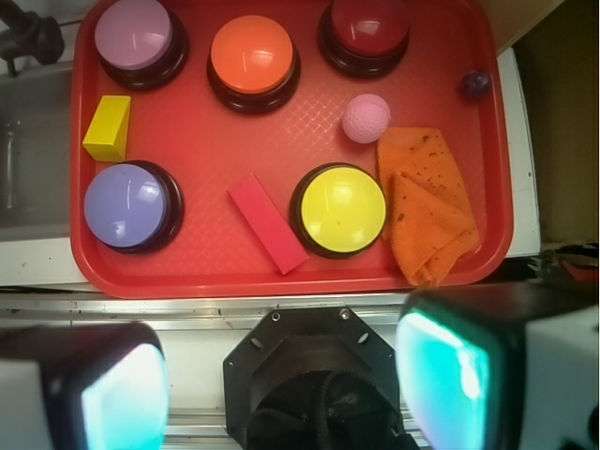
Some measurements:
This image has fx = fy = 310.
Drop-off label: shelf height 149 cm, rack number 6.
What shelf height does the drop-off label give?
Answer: The label gives a shelf height of 149 cm.
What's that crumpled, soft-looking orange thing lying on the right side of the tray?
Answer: It's a folded orange cloth.
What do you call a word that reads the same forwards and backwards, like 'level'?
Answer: A word like that is called a palindrome.
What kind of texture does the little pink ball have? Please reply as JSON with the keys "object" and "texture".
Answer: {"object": "pink ball", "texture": "dimpled"}
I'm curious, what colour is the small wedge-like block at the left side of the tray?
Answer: The small block at the left is yellow.
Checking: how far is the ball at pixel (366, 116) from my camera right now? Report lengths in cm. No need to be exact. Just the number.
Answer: 25
